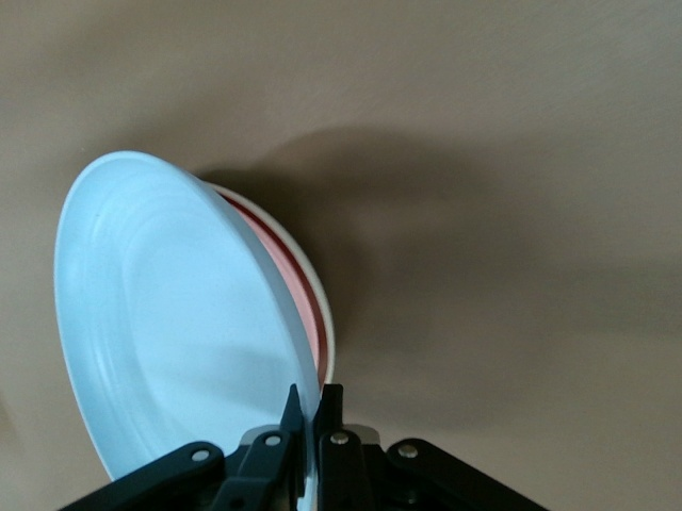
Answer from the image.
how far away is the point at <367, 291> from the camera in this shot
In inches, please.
around 10.2 inches
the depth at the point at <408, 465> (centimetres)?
around 10.3 centimetres
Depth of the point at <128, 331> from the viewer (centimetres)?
around 22.9 centimetres
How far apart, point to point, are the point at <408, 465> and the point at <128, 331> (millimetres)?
around 186 millimetres
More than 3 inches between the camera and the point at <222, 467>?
yes
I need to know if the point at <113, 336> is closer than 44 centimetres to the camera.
yes
